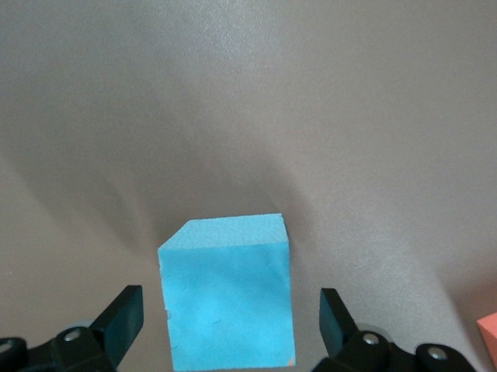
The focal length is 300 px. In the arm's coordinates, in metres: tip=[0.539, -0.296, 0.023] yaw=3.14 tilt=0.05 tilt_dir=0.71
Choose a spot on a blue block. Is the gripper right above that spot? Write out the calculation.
Blue block: at (225, 266)
Where the gripper would land: (232, 302)
Offset right in the image ≈ 0.000 m
Offset up in the image ≈ 0.031 m
Image right, in the arm's axes = (cos(yaw), sin(yaw)) = (cos(3.14), sin(3.14)) = (-1.000, 0.002)
Image up, in the arm's axes = (-sin(yaw), cos(yaw)) = (-0.002, -1.000)
Move = offset right × image right + offset up × image up = 0.000 × (-1.000, 0.002) + 0.031 × (-0.002, -1.000) = (0.000, -0.031) m
New position = tip + move = (0.539, -0.296) + (0.000, -0.031) = (0.539, -0.327) m
Distance to move = √(0.000² + (-0.031)²) = 0.031 m
Lined up (within 0.02 m)? 0.031 ≥ 0.02, so no
